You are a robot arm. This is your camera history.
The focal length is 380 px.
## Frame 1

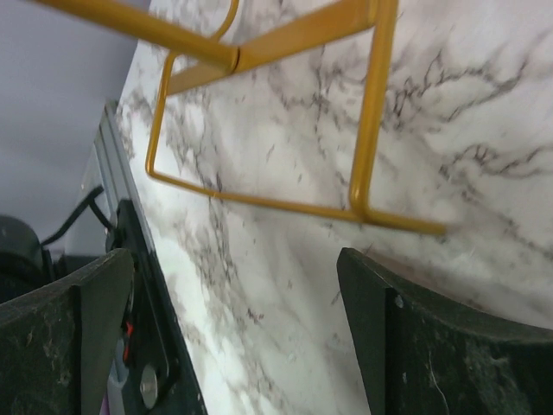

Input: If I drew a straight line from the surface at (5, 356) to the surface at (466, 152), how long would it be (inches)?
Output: 5.3 inches
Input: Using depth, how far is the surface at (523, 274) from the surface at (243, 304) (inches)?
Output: 5.4 inches
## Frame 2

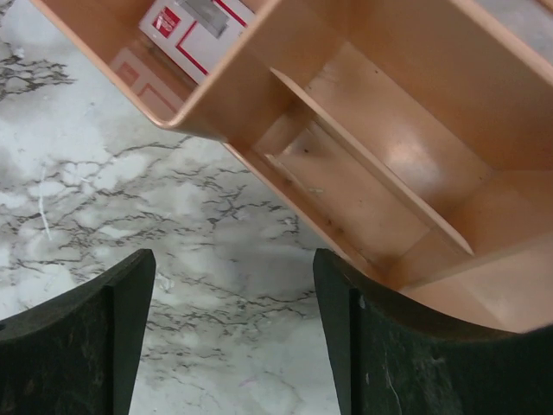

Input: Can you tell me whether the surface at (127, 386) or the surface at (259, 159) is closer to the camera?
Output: The surface at (127, 386)
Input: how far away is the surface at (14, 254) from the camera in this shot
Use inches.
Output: 8.1 inches
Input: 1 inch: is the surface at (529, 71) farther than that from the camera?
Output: Yes
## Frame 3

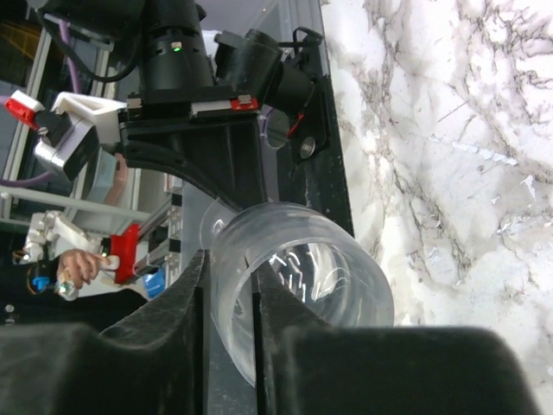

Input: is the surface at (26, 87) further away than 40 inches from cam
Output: Yes
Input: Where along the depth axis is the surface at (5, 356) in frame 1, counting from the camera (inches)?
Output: 2.7 inches
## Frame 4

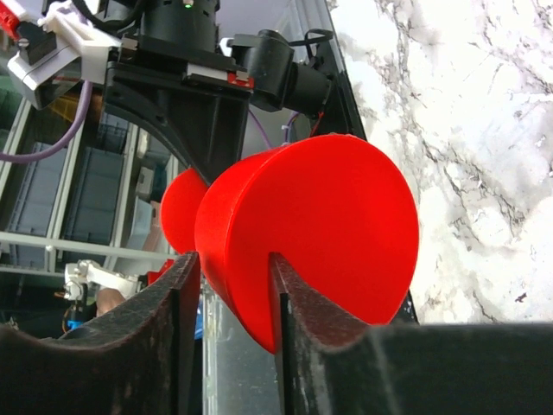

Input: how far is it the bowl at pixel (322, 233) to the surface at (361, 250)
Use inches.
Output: 0.8 inches
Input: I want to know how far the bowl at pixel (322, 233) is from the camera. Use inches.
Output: 6.3 inches
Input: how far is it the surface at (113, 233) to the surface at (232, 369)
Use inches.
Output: 62.5 inches
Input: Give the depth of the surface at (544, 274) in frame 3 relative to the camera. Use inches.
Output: 10.8 inches
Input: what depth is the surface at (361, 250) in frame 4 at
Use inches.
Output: 6.7 inches
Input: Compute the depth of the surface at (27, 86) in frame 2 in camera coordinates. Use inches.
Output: 7.7 inches
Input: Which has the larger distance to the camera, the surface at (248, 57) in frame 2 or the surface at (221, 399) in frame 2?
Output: The surface at (221, 399) in frame 2
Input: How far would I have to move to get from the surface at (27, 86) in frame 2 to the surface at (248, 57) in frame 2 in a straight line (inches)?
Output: 6.3 inches
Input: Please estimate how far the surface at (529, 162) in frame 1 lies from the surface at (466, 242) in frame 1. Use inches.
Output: 1.1 inches
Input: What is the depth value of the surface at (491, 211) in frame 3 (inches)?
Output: 12.3 inches
